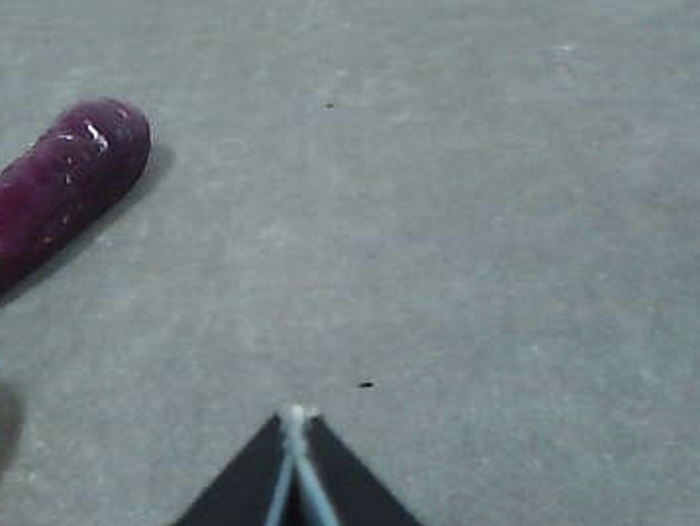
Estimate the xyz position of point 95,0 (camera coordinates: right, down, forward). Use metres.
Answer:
(-0.191, -0.196, 0.654)

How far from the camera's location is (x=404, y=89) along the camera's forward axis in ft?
1.733

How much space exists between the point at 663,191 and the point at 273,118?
0.676 feet

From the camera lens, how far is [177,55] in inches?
22.38

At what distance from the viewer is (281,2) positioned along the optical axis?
660 mm

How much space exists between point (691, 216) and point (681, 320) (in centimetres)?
8.2

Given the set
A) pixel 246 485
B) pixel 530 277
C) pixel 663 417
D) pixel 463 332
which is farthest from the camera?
pixel 530 277

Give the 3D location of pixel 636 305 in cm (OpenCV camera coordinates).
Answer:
(11.2, 1.7, 35.5)

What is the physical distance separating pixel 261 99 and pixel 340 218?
14.2cm

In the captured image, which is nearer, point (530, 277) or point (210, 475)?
point (210, 475)

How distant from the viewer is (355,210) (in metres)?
0.410

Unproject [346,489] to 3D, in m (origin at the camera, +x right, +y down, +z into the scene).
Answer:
(0.000, 0.026, 0.103)

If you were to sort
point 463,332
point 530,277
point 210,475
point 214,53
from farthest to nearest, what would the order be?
point 214,53, point 530,277, point 463,332, point 210,475

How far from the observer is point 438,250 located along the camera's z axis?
384 mm

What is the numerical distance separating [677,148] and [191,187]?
0.250 meters

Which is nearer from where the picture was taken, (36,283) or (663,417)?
(663,417)

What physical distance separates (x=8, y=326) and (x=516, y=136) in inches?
10.95

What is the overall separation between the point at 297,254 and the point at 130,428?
0.388 ft

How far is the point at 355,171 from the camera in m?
0.442

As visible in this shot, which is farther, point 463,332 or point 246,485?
point 463,332

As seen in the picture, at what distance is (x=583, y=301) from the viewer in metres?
0.355

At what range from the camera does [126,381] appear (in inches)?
12.16

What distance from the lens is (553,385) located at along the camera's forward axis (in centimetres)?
31.3
